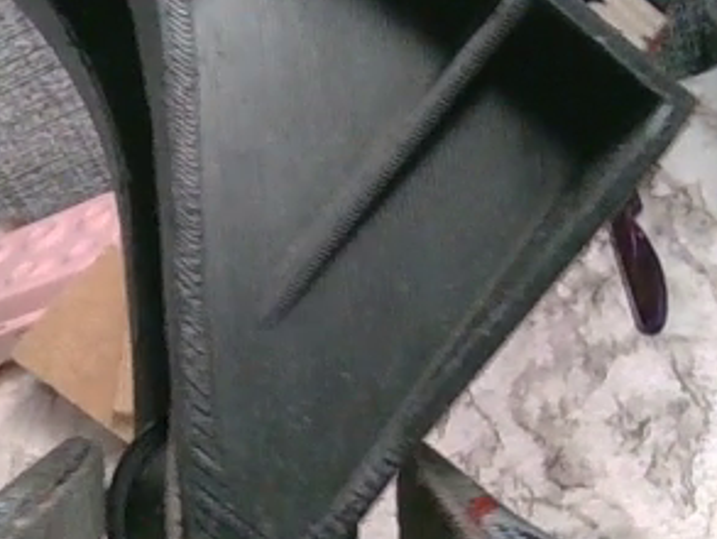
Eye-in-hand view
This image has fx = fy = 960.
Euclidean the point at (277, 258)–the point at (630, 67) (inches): 1.8
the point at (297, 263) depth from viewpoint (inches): 4.5
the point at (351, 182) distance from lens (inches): 4.6
